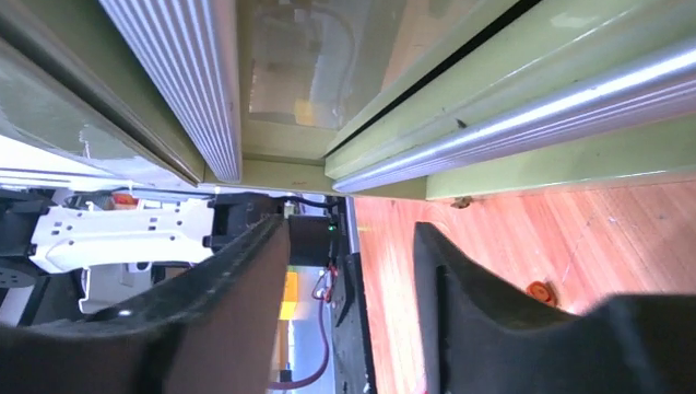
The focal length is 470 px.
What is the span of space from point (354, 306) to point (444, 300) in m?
0.422

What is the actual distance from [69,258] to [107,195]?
0.260 ft

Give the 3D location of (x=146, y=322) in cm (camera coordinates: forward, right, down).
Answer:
(6.8, -2.8, 1.7)

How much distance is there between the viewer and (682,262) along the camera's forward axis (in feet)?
0.423

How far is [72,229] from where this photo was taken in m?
0.532

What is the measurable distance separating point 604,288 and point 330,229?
435 mm

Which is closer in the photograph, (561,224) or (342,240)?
(561,224)

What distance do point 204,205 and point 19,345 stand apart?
0.527m

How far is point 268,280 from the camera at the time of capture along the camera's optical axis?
0.122m

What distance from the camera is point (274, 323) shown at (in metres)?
0.132

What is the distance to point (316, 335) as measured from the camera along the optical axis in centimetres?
72.1

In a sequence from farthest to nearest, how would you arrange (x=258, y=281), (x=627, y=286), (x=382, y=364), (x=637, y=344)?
(x=382, y=364)
(x=627, y=286)
(x=258, y=281)
(x=637, y=344)

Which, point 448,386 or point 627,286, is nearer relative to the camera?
point 448,386

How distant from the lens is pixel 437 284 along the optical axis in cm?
9.4

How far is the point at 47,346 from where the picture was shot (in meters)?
0.045

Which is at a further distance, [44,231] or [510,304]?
[44,231]

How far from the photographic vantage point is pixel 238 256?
108mm

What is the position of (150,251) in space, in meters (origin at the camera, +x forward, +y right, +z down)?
(0.538, -0.221, 0.060)

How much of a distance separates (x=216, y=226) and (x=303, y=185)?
31.3 cm

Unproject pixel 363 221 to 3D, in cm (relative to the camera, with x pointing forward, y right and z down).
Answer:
(49.7, 1.7, 2.5)

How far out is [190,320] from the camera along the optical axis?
73 millimetres

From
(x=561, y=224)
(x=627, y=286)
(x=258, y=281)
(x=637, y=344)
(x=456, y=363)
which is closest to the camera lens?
(x=637, y=344)

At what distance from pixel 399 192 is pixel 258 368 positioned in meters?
0.171
